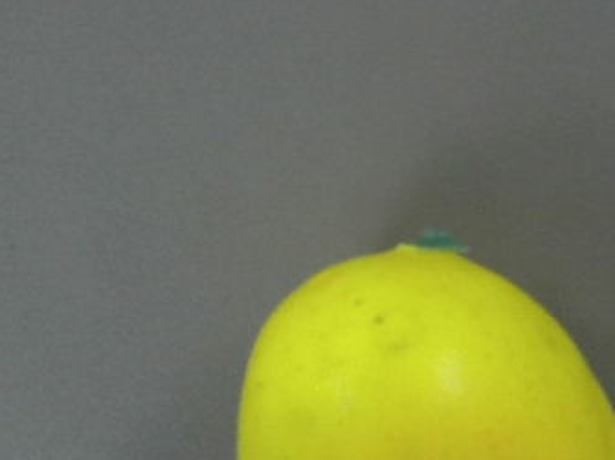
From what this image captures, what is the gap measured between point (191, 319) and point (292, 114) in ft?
0.142

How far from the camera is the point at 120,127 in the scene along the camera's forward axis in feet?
0.532

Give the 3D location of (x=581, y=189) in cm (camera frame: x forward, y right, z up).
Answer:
(15.6, 5.1, 0.7)

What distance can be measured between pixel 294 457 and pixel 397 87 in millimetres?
71

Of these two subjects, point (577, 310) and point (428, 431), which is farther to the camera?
point (577, 310)

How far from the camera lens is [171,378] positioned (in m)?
0.167

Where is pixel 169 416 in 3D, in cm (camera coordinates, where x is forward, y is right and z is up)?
(16.8, -2.6, -3.5)

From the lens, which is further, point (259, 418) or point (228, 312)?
point (228, 312)

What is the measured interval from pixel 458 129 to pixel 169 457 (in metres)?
0.083

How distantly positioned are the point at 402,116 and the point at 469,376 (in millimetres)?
60

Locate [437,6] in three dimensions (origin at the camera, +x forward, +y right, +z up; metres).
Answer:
(0.154, 0.024, 0.041)

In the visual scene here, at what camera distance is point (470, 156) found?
157 mm

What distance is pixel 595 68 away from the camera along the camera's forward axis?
6.00 inches

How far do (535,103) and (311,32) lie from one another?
4.4 centimetres

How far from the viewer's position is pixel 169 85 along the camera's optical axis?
0.160m

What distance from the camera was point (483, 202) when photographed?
158 millimetres

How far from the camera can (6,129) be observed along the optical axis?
0.164 metres

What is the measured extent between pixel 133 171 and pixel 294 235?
32 mm

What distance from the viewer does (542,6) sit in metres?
0.152

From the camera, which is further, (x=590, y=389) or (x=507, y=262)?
(x=507, y=262)

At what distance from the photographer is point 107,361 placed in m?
0.168
